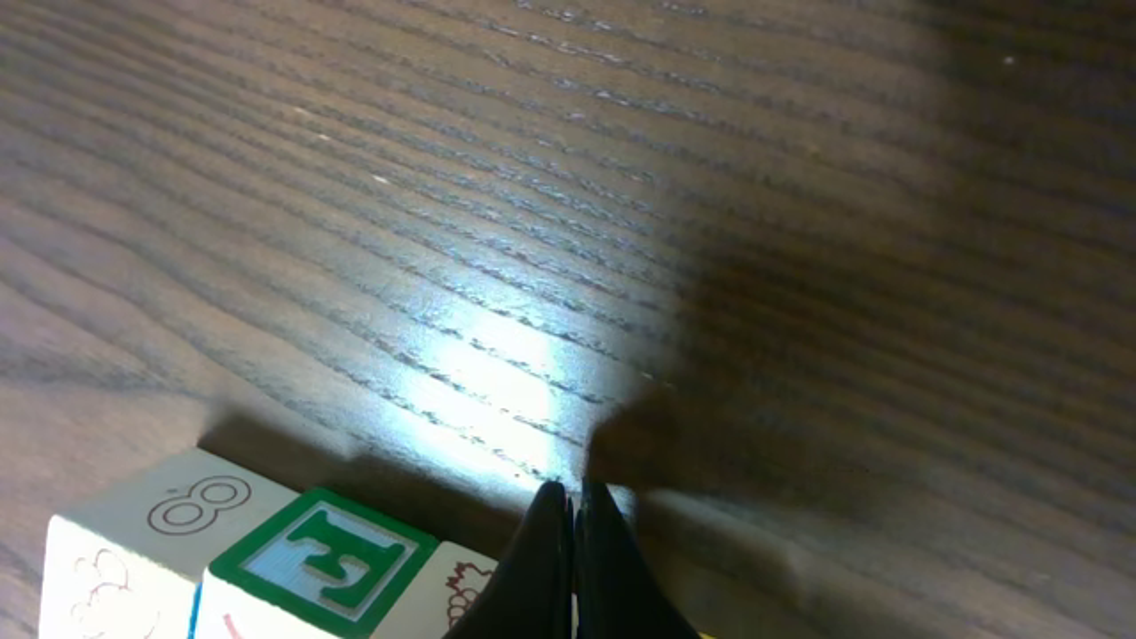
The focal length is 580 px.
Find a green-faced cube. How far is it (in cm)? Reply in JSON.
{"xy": [309, 579], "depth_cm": 9.6}
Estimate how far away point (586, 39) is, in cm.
9.1
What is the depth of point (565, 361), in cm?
10.2
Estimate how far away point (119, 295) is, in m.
0.122
